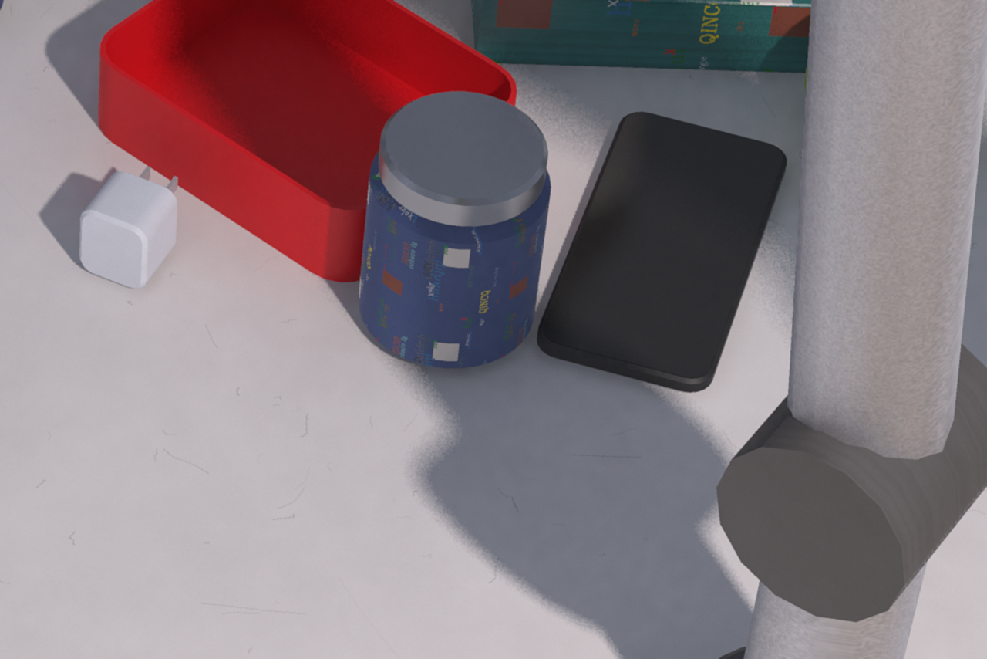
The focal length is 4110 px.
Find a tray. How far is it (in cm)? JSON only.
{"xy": [278, 107], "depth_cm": 177.8}
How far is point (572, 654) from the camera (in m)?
1.577
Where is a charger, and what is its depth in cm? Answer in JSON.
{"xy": [129, 228], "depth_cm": 167.2}
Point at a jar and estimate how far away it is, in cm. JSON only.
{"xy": [455, 230], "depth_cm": 162.2}
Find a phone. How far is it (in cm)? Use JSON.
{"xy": [663, 252], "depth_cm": 172.8}
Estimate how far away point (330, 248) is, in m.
1.697
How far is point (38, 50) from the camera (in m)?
1.795
